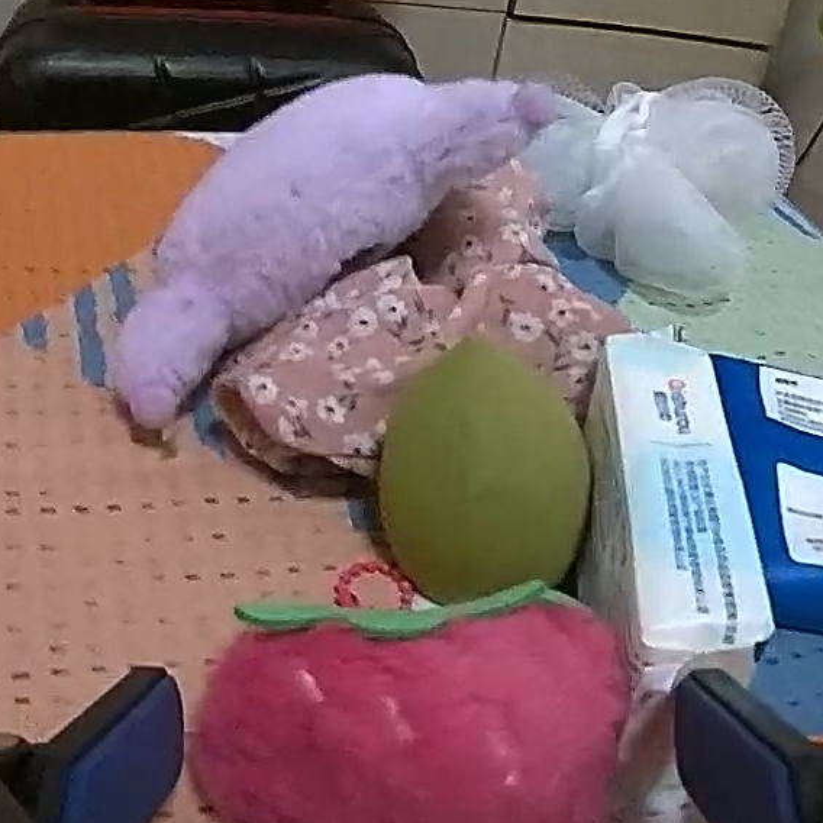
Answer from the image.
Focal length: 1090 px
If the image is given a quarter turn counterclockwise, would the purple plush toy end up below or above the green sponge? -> Below
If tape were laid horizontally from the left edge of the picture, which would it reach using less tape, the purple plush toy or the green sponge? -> The purple plush toy
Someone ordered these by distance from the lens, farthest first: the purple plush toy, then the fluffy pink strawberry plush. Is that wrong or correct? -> Correct
